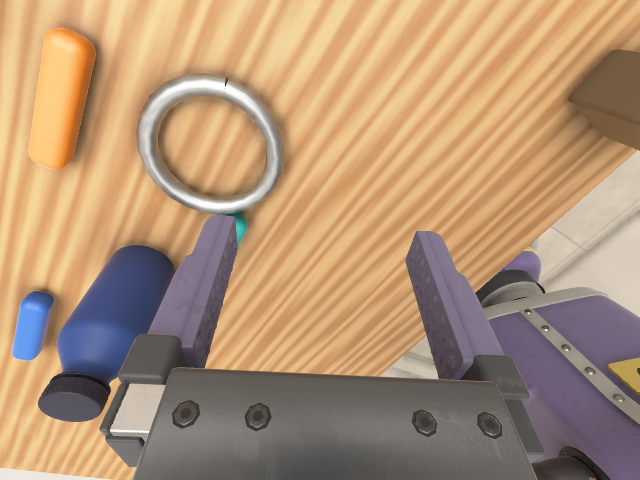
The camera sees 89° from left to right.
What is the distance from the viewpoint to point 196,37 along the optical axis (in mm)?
203

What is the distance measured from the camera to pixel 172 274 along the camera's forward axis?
29.2 centimetres

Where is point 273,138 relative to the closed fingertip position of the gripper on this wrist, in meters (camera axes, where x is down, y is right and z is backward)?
(-0.071, -0.035, -0.100)

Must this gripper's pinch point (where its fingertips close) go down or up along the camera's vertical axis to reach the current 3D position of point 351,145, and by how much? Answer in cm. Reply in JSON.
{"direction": "up", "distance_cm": 7.2}

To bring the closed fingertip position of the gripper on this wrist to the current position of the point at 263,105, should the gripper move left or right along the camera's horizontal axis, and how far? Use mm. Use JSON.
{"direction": "left", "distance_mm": 40}

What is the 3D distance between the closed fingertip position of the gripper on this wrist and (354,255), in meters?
0.19

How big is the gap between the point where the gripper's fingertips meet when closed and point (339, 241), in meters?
0.17

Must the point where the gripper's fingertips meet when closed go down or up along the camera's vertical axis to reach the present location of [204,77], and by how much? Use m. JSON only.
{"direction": "up", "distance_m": 0.102}

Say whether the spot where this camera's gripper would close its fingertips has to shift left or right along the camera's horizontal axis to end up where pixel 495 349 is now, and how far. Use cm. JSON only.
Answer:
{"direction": "right", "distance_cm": 4.5}

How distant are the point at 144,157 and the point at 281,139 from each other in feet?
0.32

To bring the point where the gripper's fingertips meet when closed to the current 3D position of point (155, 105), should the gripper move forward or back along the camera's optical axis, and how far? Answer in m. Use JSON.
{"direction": "forward", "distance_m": 0.080}

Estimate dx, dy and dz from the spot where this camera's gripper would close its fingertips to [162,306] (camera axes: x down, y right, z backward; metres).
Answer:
(0.018, -0.045, 0.042)

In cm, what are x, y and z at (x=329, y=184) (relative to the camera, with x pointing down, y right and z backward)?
(-4.6, 0.8, -26.9)

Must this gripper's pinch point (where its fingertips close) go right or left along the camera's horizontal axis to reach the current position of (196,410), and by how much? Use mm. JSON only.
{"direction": "left", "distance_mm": 25}

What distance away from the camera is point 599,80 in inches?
8.91

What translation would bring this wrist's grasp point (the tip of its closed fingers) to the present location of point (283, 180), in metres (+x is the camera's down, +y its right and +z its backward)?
(-0.048, -0.031, -0.133)

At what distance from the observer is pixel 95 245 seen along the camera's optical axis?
0.28m

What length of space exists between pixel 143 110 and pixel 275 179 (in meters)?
0.10

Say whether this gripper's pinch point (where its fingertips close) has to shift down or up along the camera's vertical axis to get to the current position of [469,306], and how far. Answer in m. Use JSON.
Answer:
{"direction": "down", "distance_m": 0.020}

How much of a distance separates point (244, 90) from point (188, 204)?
0.316ft
